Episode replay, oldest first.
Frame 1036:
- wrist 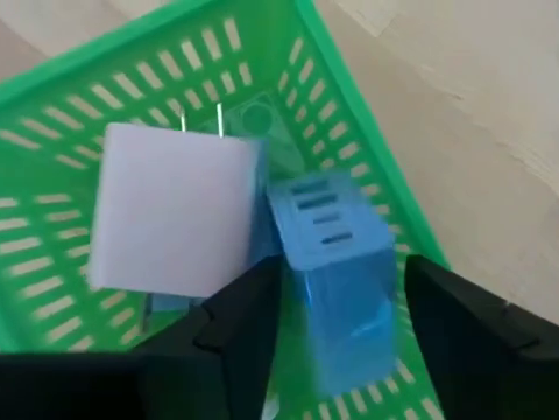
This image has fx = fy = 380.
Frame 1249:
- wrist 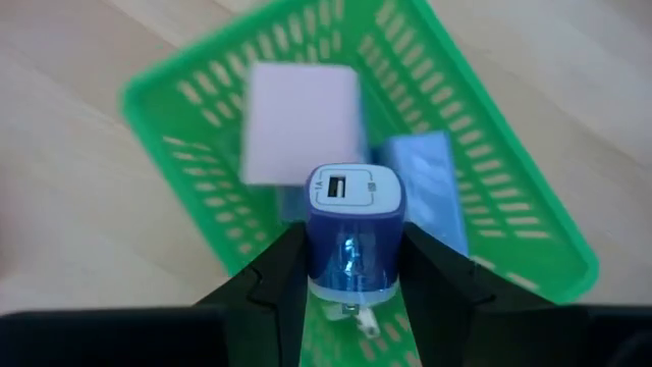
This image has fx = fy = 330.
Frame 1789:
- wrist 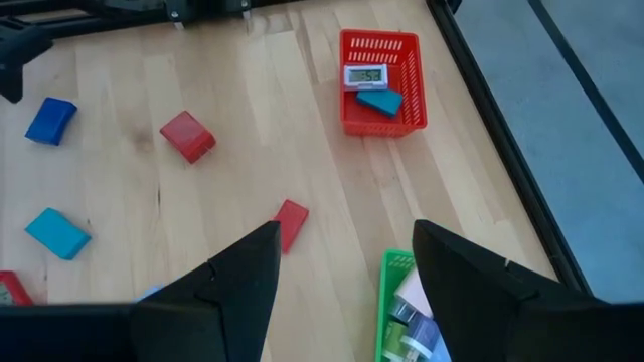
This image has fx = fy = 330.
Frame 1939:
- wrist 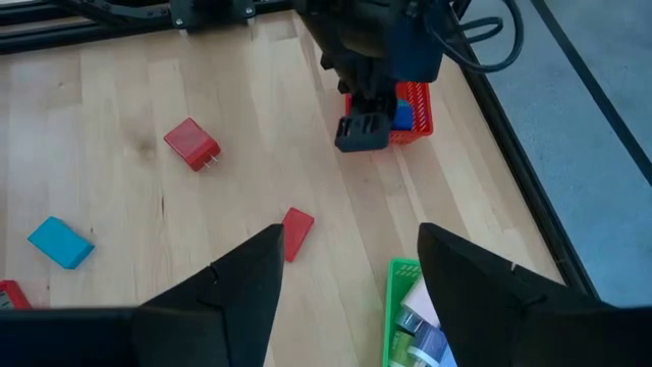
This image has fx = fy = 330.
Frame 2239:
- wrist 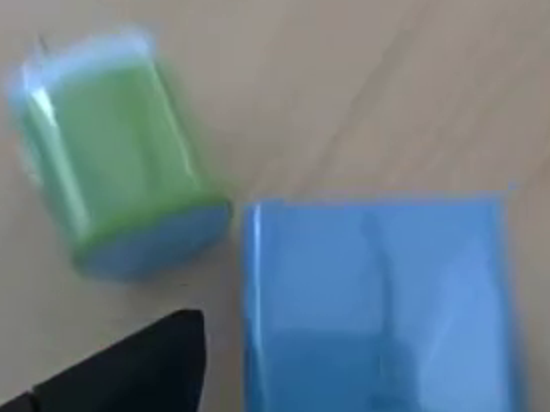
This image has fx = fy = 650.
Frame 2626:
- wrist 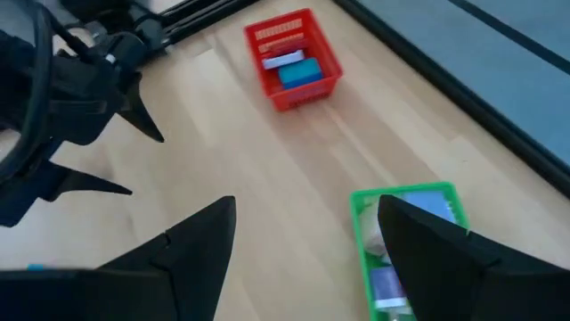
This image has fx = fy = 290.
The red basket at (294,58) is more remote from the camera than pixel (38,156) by 24.3 cm.
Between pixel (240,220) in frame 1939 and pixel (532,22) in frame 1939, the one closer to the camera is pixel (240,220) in frame 1939.
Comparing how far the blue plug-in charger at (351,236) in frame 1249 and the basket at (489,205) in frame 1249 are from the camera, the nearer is the blue plug-in charger.
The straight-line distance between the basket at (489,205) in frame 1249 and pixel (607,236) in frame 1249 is 10.1 cm.
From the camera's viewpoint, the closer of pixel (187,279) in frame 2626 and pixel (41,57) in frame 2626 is pixel (187,279) in frame 2626.
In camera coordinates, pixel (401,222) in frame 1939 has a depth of 44.3 cm.
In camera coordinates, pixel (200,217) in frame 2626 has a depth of 8.5 cm.
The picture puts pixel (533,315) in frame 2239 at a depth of 12.8 cm.
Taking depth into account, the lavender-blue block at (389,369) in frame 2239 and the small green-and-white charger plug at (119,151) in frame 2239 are 5.7 cm apart.
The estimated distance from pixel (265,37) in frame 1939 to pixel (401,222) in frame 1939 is 35.8 cm.
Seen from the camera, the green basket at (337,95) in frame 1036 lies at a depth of 10.6 cm.
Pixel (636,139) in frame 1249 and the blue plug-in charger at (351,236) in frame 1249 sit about 20.5 cm from each other.
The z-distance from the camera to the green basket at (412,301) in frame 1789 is 35.2 cm.
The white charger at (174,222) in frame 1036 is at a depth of 10.2 cm.
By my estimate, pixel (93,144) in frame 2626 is 46.6 cm from the camera.
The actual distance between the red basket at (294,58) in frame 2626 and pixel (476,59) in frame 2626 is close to 149.3 cm.
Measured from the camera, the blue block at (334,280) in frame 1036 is 9.2 cm away.
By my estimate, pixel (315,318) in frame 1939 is 39.7 cm from the camera.
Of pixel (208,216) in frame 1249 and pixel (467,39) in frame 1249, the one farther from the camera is pixel (467,39) in frame 1249.
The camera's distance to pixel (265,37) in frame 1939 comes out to 53.0 cm.
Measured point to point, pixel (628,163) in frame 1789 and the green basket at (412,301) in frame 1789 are 174.7 cm apart.
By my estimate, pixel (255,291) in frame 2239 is 10.4 cm from the camera.
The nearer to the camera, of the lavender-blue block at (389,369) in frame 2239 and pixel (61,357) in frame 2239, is the lavender-blue block at (389,369) in frame 2239.
